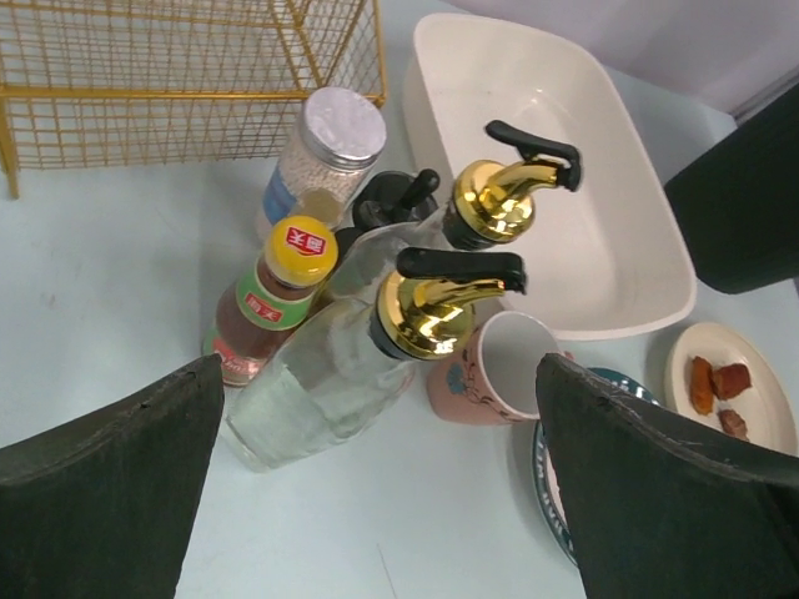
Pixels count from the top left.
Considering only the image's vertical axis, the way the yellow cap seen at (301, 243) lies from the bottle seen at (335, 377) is up.
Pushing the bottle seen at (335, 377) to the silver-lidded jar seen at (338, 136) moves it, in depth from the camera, farther
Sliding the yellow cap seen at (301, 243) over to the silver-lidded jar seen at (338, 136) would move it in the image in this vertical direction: up.
